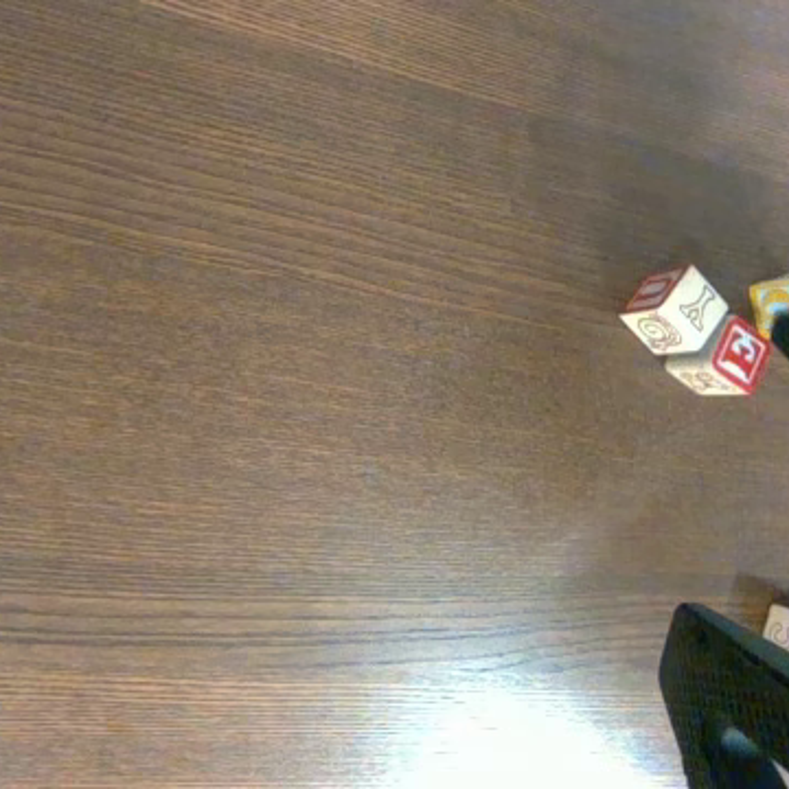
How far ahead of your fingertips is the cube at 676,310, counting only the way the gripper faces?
The cube at 676,310: 25.0 cm.

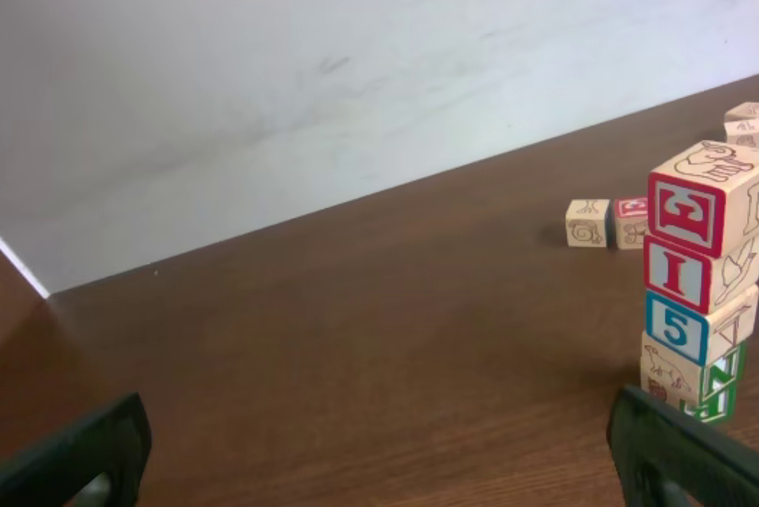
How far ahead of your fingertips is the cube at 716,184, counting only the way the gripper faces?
The cube at 716,184: 8.2 cm.

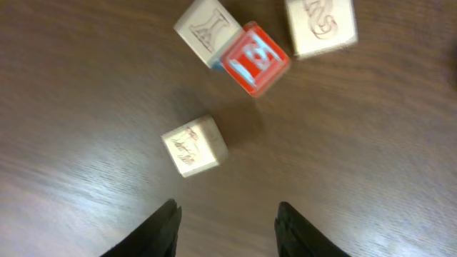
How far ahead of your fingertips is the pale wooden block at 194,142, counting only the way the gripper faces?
The pale wooden block at 194,142: 6.3 cm.

